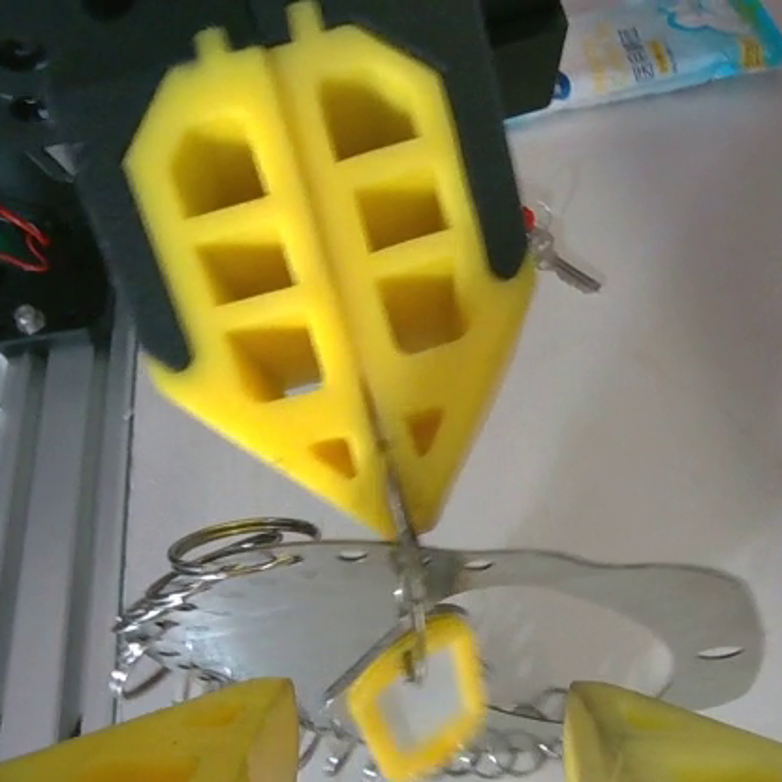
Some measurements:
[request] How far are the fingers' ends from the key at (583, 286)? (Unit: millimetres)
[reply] 278
